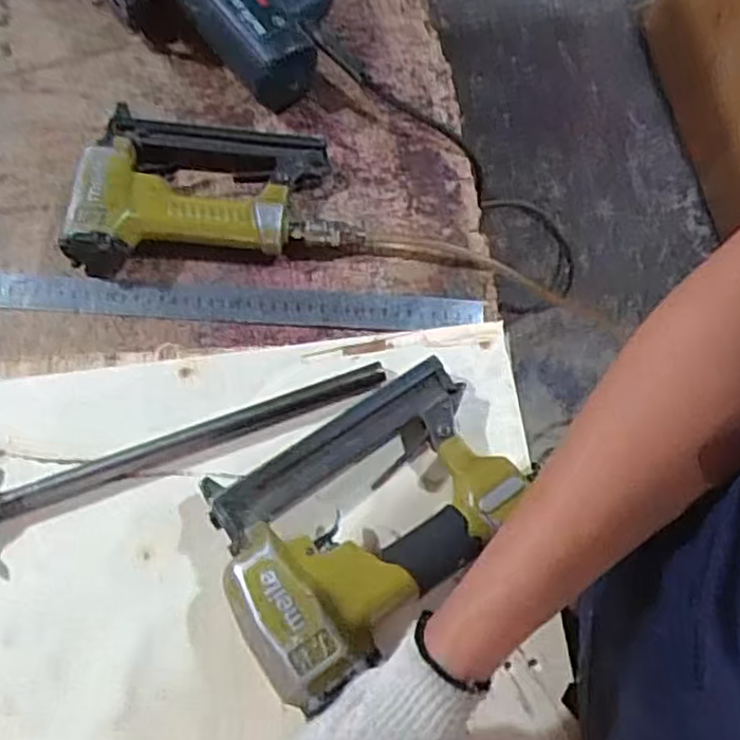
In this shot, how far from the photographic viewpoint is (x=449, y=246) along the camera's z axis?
1.999 ft

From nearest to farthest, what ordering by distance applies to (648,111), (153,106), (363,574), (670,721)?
1. (670,721)
2. (363,574)
3. (153,106)
4. (648,111)

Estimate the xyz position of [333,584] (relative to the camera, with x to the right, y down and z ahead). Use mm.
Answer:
(-23, 132, 469)

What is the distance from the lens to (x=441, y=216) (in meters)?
0.626

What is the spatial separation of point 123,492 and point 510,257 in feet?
3.473

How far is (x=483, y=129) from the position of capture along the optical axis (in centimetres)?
152.8

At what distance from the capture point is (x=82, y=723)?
1.554ft

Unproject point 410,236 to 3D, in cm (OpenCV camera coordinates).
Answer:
(3.3, -10.8, 61.4)

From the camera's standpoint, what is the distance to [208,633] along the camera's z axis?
0.492m

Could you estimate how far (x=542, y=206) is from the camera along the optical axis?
1460 mm

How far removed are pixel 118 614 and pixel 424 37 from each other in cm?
53.4

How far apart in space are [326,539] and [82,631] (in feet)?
0.552

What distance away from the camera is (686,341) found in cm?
33.8

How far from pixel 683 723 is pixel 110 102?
0.615 m

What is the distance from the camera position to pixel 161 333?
0.588 m

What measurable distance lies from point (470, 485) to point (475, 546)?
0.038 metres

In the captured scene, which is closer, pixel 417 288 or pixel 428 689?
pixel 428 689

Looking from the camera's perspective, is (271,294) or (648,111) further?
(648,111)

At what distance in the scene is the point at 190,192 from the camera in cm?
62.7

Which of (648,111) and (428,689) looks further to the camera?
(648,111)

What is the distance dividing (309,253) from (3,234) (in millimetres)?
243

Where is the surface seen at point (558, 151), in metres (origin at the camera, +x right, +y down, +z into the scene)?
(0.371, -0.429, 1.491)

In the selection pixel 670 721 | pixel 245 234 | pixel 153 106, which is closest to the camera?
pixel 670 721
